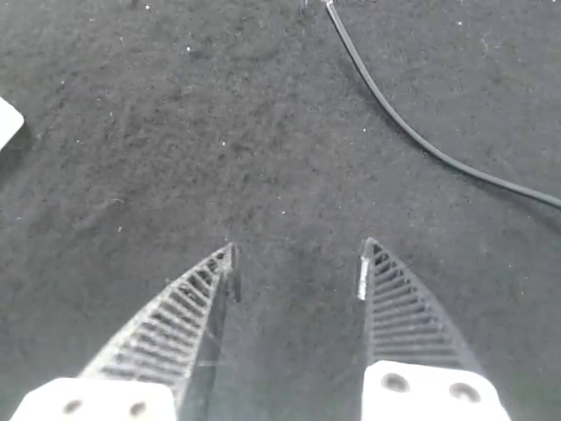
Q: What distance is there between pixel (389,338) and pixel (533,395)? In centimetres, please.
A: approx 9.2 cm
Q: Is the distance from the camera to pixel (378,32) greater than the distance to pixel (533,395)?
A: Yes
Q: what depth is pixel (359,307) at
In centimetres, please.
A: About 14.9 cm.
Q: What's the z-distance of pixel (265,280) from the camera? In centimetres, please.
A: About 15.1 cm.
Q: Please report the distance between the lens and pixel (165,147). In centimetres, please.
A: 16.3 cm from the camera.
